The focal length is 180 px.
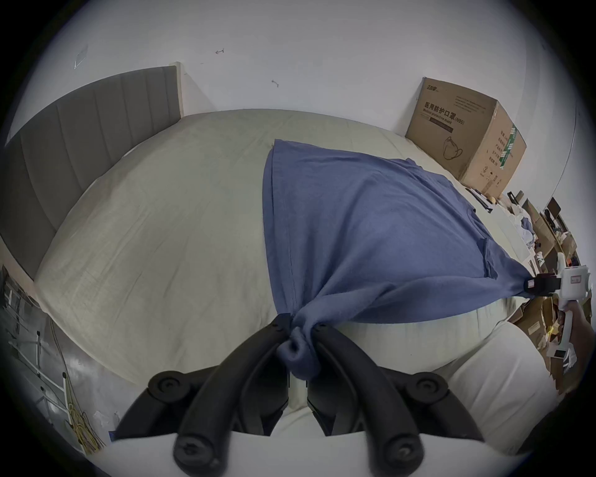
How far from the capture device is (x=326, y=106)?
0.864m

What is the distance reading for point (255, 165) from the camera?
0.340m

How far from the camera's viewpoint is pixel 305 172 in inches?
12.39

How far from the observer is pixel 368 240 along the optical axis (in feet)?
0.663

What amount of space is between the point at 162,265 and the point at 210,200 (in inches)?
5.08

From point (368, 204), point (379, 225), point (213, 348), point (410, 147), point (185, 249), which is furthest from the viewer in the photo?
point (410, 147)

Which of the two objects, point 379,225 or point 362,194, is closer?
point 379,225

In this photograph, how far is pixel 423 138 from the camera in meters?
0.803

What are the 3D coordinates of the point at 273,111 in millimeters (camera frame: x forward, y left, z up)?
(785, 134, 686)

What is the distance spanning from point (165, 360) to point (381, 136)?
103.6cm

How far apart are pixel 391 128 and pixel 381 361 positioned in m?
1.330

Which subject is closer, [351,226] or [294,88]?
[351,226]

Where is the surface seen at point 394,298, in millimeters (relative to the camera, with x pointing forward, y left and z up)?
(151, -94, -58)

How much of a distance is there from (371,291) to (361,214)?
12.7 centimetres

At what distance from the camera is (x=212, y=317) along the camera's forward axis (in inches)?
5.85

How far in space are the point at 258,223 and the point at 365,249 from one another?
14.2cm

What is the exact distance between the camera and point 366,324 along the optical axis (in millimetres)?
155

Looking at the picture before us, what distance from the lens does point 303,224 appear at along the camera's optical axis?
0.710ft

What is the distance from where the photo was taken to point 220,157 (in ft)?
1.175

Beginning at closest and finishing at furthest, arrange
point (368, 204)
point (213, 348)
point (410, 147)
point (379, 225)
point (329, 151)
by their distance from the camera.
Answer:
point (213, 348)
point (379, 225)
point (368, 204)
point (329, 151)
point (410, 147)

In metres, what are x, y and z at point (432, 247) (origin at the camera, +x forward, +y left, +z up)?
(0.216, -0.202, -0.012)

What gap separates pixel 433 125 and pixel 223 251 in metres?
1.230

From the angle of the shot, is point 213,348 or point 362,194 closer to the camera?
point 213,348
